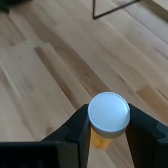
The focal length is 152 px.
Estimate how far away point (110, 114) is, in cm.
9.0
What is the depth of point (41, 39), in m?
0.413
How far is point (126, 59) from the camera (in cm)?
38.9
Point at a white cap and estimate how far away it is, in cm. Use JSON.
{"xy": [108, 112], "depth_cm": 9.1}
